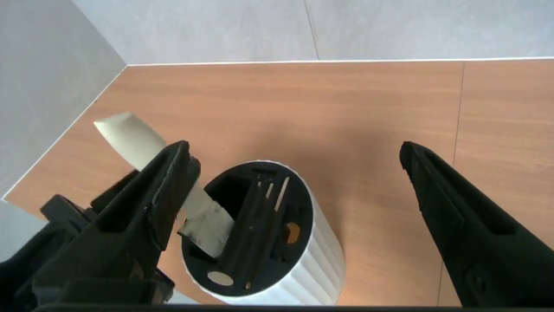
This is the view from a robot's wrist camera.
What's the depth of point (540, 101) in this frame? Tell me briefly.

About 49.2 centimeters from the camera.

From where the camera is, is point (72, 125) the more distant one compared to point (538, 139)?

yep

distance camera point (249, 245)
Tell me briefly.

It's roughly 27.8 centimeters from the lens.

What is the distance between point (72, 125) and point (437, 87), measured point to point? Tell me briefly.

Close to 109.1 centimeters.

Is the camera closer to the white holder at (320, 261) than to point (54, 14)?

yep

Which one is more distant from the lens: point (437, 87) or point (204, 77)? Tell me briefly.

That would be point (204, 77).

